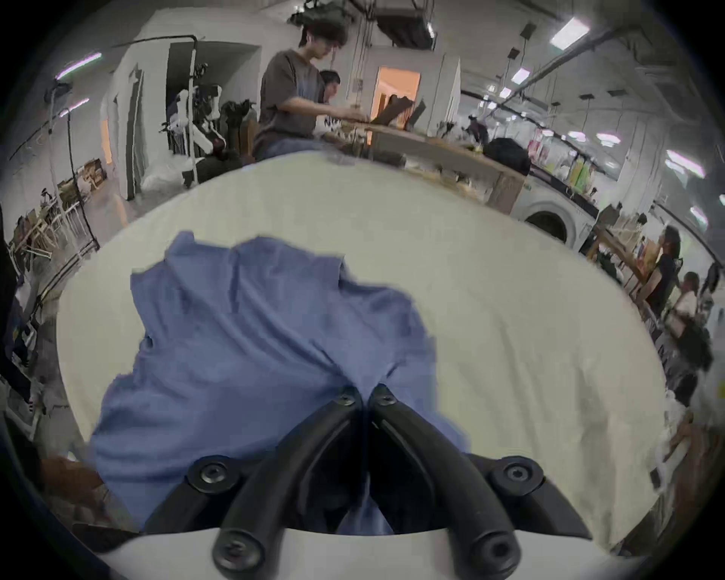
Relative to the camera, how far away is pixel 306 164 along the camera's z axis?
26.88 inches

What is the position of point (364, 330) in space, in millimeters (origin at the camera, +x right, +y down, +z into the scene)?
(1, 36, 189)

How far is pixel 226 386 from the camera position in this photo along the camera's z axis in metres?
0.13

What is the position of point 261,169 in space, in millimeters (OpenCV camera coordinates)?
(-327, -392, 575)

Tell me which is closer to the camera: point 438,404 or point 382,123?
point 438,404

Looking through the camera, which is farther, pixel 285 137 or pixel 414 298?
pixel 285 137

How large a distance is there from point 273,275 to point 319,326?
0.266ft

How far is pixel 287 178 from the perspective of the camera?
53.6 cm

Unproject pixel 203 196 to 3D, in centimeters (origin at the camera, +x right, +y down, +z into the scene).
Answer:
(-38.0, -22.5, 38.8)

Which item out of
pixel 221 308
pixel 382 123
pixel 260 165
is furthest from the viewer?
pixel 382 123

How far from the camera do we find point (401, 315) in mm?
213

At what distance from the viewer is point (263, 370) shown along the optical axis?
5.93 inches

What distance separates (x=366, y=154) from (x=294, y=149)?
42.4 centimetres

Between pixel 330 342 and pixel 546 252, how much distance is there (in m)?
0.90

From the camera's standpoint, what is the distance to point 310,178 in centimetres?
56.1

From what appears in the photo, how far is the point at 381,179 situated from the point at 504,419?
2.443ft

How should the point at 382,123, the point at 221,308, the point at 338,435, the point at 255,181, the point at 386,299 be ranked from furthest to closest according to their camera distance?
the point at 382,123 → the point at 255,181 → the point at 386,299 → the point at 221,308 → the point at 338,435

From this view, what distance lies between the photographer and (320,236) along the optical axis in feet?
1.10

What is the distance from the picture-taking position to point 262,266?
0.23 m

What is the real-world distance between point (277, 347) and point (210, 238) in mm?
249

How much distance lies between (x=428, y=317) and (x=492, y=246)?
0.37 meters

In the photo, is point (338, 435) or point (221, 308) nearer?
point (338, 435)

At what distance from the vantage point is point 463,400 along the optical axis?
0.19m
